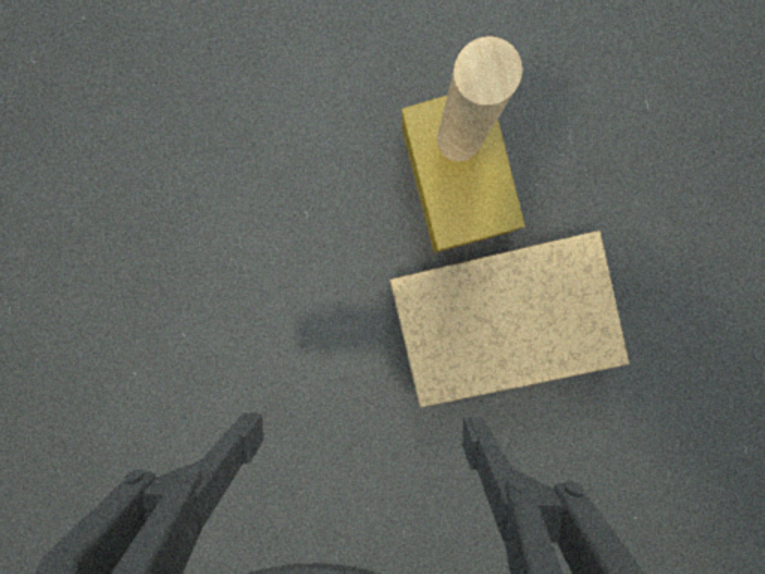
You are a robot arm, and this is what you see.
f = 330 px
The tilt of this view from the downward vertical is 4°.
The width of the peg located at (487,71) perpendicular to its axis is 24 mm.
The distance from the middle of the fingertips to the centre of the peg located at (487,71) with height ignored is 144 mm.
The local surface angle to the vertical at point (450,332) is 90°.
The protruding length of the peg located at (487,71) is 59 mm.
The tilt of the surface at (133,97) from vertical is 90°.
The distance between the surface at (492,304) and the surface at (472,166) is 75 mm.
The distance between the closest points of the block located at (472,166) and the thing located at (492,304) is 10 mm.
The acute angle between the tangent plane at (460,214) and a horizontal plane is 0°.
